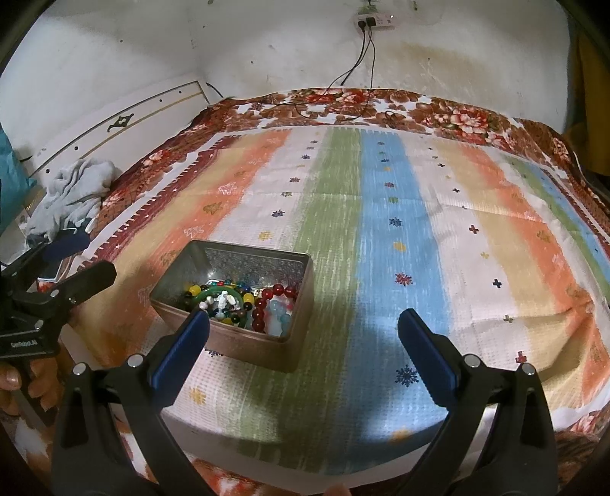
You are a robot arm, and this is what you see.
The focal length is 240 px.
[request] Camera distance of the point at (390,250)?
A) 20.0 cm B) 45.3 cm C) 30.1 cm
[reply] C)
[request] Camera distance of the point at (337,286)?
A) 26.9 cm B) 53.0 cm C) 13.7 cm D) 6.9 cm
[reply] A)
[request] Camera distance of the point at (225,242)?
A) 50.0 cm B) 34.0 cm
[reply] B)
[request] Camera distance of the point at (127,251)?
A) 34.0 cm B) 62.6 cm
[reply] A)
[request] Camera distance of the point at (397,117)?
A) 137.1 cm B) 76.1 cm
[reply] B)
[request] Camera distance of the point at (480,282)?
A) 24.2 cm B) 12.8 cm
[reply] A)
